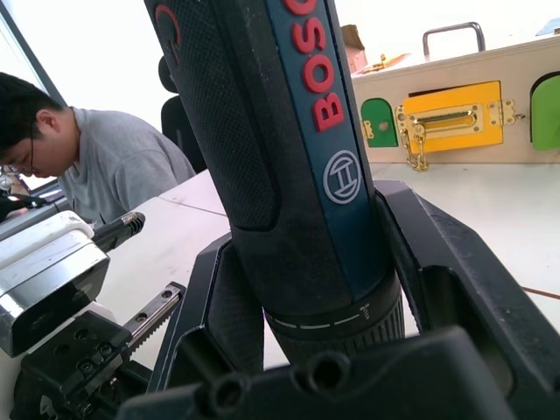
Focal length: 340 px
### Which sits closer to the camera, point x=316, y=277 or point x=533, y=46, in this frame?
Point x=316, y=277.

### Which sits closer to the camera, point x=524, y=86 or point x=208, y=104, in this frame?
Point x=208, y=104.

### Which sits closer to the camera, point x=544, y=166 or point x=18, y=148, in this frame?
Point x=544, y=166.

